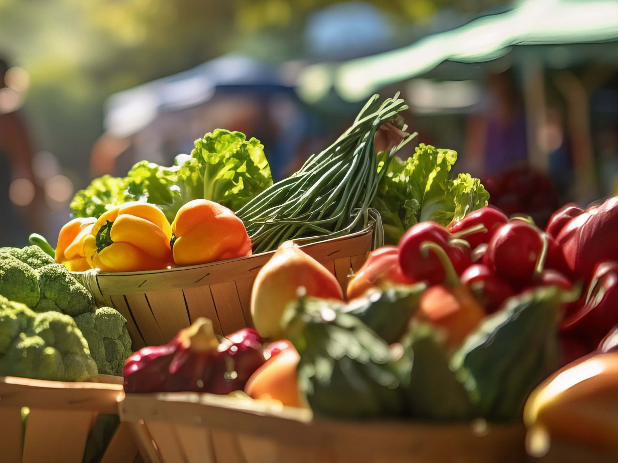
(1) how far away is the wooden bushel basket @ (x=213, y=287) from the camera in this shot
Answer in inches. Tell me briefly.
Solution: Close to 39 inches.
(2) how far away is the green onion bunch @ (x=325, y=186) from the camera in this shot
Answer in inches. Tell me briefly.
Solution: Close to 44 inches.
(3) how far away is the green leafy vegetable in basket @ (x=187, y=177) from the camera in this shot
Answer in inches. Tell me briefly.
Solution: Close to 47 inches.
